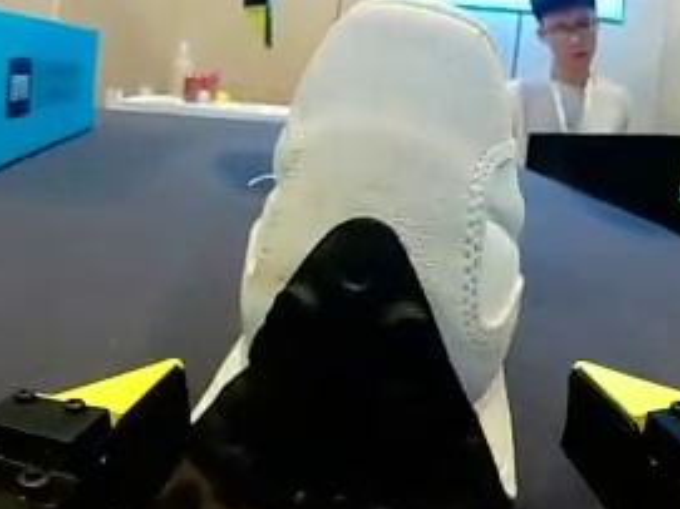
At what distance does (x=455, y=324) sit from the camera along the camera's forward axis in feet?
0.344

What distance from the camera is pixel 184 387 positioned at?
0.391 feet

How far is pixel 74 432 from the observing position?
6.9 cm

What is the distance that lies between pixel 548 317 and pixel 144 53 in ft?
7.676

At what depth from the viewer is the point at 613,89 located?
1.340 metres

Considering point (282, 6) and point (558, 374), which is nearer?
point (558, 374)

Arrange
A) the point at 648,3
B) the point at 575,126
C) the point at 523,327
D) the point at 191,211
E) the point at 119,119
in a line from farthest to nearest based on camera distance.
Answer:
the point at 648,3, the point at 575,126, the point at 119,119, the point at 191,211, the point at 523,327

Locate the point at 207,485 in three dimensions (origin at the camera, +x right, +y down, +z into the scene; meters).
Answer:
(-0.036, 0.063, 0.131)

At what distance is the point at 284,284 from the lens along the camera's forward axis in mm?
108

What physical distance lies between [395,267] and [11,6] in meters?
2.646

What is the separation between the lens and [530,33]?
1942mm

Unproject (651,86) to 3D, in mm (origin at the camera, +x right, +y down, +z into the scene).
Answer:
(1495, -766, 2139)

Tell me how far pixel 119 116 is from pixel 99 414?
2.832 ft

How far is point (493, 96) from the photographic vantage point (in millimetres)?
104

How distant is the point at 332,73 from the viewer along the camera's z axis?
0.106 m

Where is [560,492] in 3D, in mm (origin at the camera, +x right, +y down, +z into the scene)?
(62, 72, 135)

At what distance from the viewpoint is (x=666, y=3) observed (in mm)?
2007

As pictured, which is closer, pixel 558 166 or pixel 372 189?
pixel 372 189

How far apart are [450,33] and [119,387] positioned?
96 mm

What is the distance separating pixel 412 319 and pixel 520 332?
15.8cm

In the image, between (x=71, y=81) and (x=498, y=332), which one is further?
(x=71, y=81)

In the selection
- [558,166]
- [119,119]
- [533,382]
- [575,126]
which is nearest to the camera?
[533,382]
